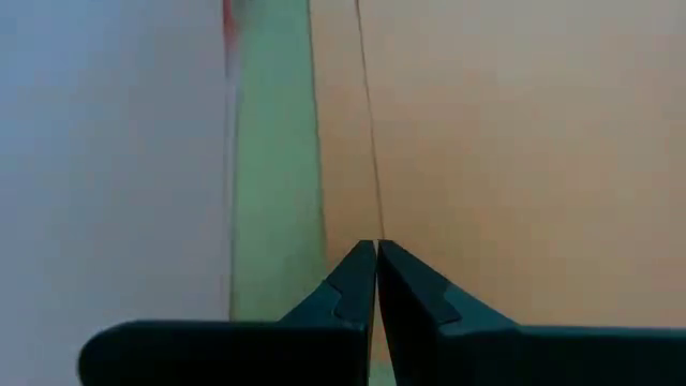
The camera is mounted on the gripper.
Could you estimate how far pixel <595, 67> is from the camera? Use mm. approx. 134 mm
What depth does the camera see pixel <159, 60> at? Use mm. approx. 128 mm
Please report the distance between the lens and pixel <106, 245>. Use mm. approx. 116 mm
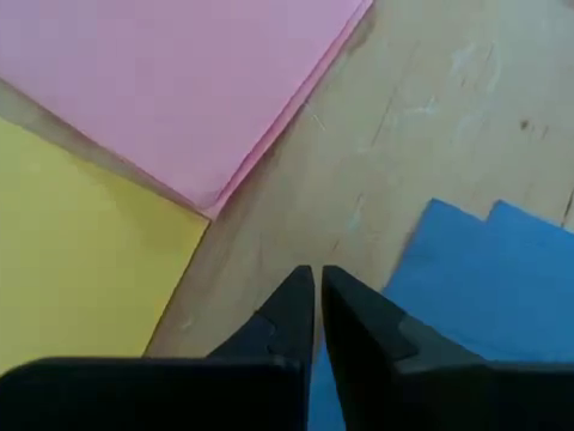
Could you estimate how far pixel <361, 61> is from the camera? Use mm. approx. 125 mm
What depth does the camera see pixel <385, 54> at? Use mm. approx. 125 mm
Please report the distance between the lens and pixel <166, 128>. Use mm. approx. 123 mm
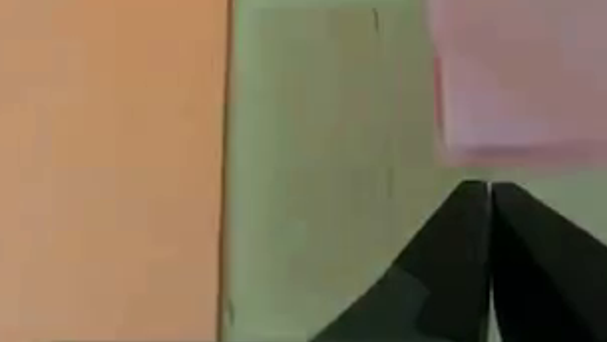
Could you estimate how far pixel <572, 255> is from the camera? Use mm. approx. 73 mm
What depth does the camera see pixel <174, 70> at? Use mm. approx. 154 mm
Please report the distance between the lens and pixel <233, 42>. Use mm. approx. 149 mm
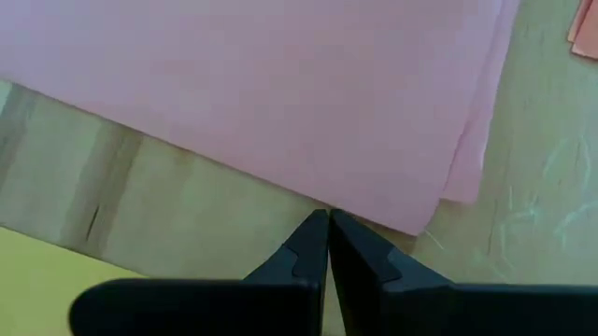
Could you estimate how far pixel <303, 146> is from the camera? Use mm. approx. 108 mm
What depth does the camera see pixel <515, 269> at? Use mm. approx. 97 mm
Please report the distance between the lens and pixel <306, 231>. Use mm. approx. 83 mm
